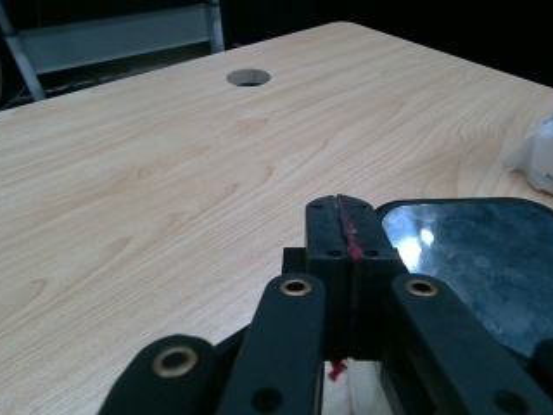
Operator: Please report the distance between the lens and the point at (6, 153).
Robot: 318 millimeters
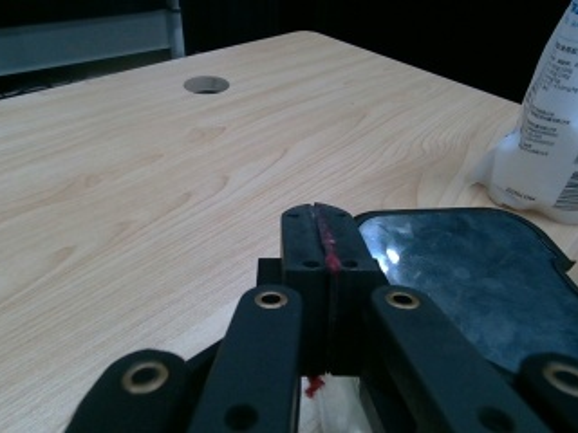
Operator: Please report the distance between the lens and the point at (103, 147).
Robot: 316 millimeters
